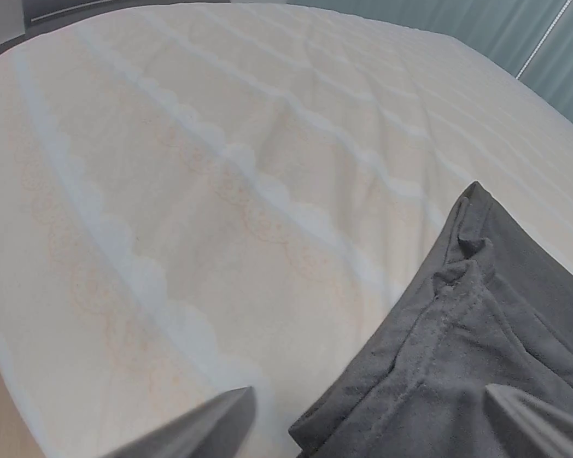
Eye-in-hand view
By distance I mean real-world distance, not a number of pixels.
<question>Based on this photo, what's the distance between pixel (x=525, y=64) and pixel (x=345, y=261)? Round it. Say it as you would aloud.</question>
<answer>One hundred sixty centimetres.</answer>
<question>nearer the camera? pixel (x=509, y=200) or pixel (x=518, y=112)</question>
<answer>Pixel (x=509, y=200).</answer>
<question>From the camera, how far is pixel (x=525, y=64)? Round it. Say it as you would aloud.</question>
<answer>Ninety-five centimetres.</answer>
<question>For this image, is the camera closer to pixel (x=240, y=438) or not, when compared with pixel (x=450, y=260)? Reply YES or NO.</question>
<answer>YES.</answer>
